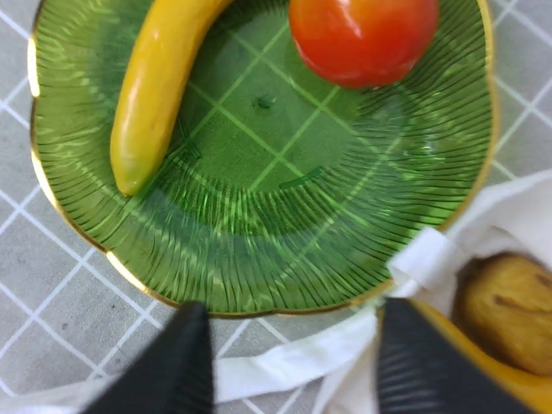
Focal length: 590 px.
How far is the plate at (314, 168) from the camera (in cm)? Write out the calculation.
True span ~ 24.5 cm
Opposite edges: (31, 129), (496, 129)
Span in the image = 496 - 31 = 465 px
Depth = focal length * true span / span in the image = 590 * 24.5 / 465 = 31.1 cm
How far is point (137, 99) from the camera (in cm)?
31.5
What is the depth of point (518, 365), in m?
0.306
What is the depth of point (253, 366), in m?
0.331
